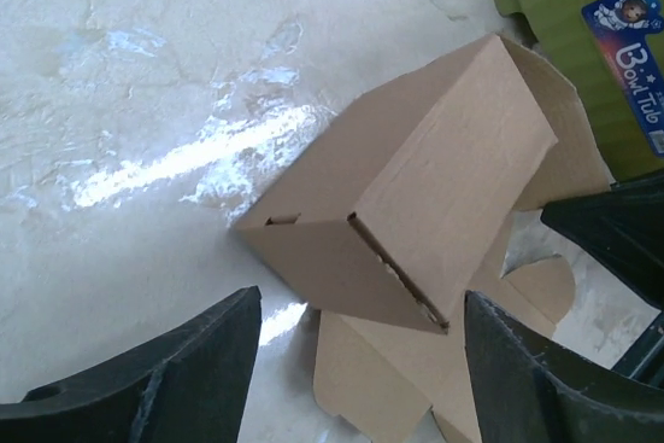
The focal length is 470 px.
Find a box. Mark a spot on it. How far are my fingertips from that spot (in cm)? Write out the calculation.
Where the fingertips would meet: pixel (360, 297), depth ≈ 14.8 cm
Box: pixel (415, 185), depth ≈ 16.5 cm
Forward = object depth - fingertip depth = 16.5 - 14.8 = 1.7 cm
Right of the fingertips ≈ 1.8 cm
Down from the fingertips ≈ -3.7 cm
Distance = √(forward² + right² + down²) = √(1.7² + 1.8² + (-3.7)²) = 4.5 cm
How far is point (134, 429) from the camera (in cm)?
7.1
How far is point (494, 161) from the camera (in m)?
0.19
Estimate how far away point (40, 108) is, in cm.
19.6
